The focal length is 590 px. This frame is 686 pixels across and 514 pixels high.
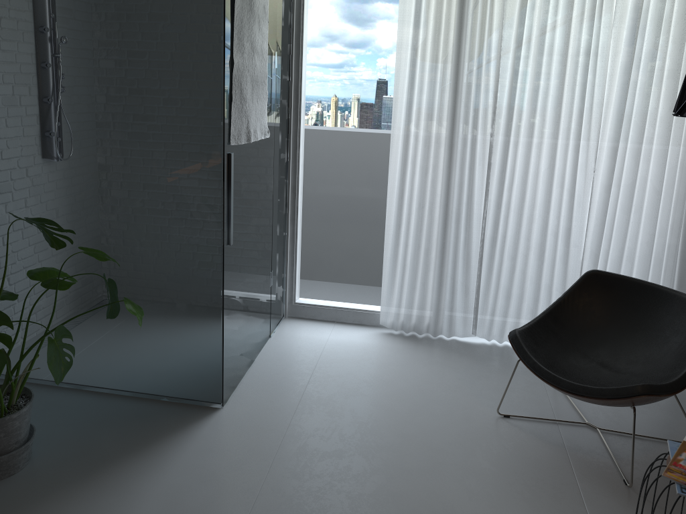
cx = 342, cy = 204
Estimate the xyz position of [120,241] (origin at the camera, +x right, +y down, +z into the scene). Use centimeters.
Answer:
(-108, 18, 286)

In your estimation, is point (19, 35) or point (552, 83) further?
point (552, 83)

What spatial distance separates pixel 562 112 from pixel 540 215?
0.64 metres

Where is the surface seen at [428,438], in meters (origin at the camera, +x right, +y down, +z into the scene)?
(0.40, 1.10, 2.77)

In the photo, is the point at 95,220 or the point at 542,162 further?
the point at 542,162

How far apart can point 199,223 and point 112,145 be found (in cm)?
55

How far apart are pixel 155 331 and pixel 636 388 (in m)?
2.19

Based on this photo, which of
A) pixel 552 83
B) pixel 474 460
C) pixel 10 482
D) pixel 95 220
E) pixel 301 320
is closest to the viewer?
pixel 10 482

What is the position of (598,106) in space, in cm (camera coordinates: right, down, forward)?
(149, -57, 344)

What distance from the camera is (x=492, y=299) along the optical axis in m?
3.78

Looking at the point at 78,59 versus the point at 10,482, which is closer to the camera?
the point at 10,482

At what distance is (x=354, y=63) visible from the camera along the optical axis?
3.75 m

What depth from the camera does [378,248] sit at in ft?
13.0

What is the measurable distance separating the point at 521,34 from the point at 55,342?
2.82 meters

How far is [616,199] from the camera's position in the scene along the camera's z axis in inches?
138

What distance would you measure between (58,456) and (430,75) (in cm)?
274

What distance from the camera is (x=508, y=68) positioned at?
11.6ft

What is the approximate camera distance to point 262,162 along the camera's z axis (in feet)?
10.8

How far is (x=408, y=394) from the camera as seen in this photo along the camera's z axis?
3158mm

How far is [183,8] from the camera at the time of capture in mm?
2588

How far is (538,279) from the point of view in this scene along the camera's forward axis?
3665 millimetres

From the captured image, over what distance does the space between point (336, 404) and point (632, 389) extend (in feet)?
4.54

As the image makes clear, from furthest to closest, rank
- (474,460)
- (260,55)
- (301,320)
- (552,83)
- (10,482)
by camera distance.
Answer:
(301,320), (552,83), (260,55), (474,460), (10,482)
